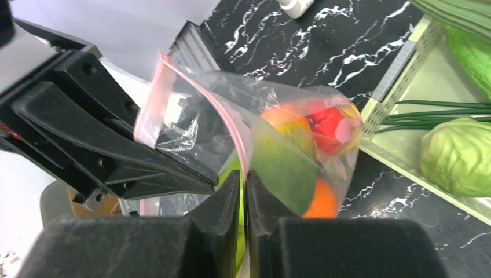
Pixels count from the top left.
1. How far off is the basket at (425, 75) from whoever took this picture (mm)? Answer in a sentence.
Its depth is about 357 mm.
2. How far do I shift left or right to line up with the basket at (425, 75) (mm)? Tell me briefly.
Estimate: 263 mm right.
